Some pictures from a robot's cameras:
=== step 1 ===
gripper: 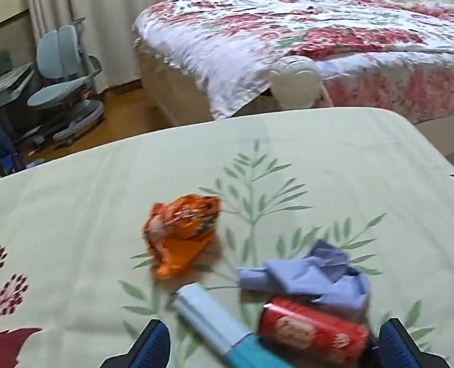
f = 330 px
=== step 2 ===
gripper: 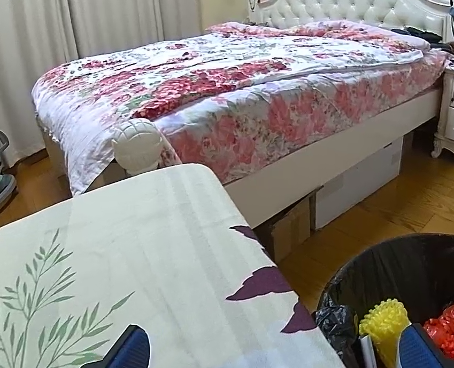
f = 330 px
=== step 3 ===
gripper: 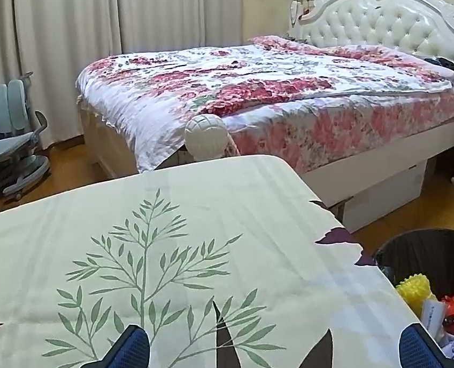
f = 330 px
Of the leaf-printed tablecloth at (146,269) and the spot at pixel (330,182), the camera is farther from the spot at pixel (330,182).
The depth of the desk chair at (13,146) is 1918 millimeters.
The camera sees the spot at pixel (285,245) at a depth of 298 millimeters.
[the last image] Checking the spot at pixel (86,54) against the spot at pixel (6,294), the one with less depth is the spot at pixel (6,294).
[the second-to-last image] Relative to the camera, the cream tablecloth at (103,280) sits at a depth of 240 millimeters.
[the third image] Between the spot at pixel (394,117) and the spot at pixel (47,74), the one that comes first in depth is the spot at pixel (394,117).
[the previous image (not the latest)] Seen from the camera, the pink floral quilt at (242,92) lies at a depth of 753 millimeters.
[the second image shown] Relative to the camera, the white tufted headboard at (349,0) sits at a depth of 1972 millimeters.
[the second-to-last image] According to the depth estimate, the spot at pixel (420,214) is 1201 millimeters from the camera.
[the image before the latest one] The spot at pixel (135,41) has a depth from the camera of 2748 millimeters.
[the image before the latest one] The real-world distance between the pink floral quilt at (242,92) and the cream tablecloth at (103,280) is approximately 602 millimeters.
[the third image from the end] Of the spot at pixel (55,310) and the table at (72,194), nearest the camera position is the spot at pixel (55,310).
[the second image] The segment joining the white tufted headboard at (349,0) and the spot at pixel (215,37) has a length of 991 millimeters.
